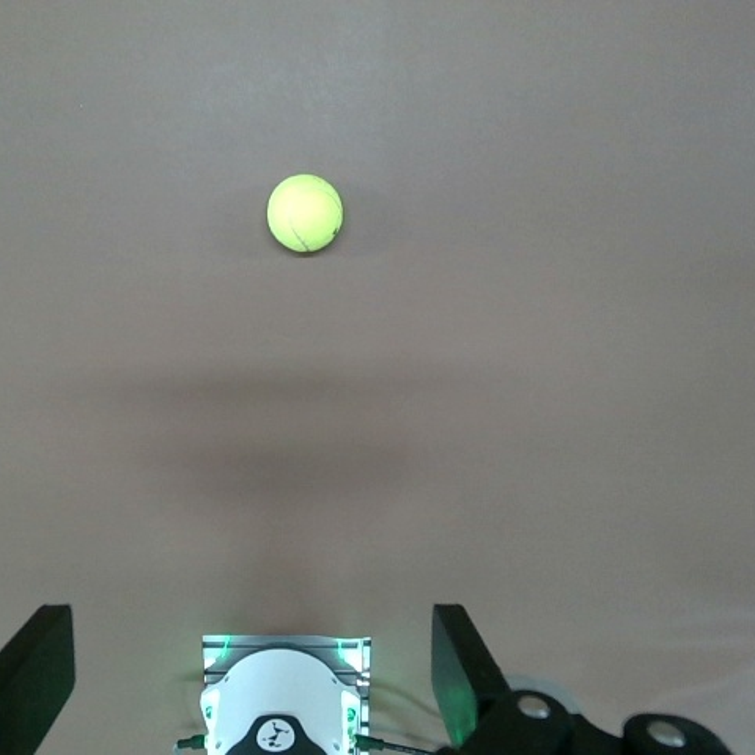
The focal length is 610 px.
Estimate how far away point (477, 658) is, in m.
0.121
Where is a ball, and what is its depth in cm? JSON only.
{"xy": [304, 208], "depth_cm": 51.3}
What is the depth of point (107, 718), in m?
0.731
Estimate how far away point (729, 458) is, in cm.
62.5
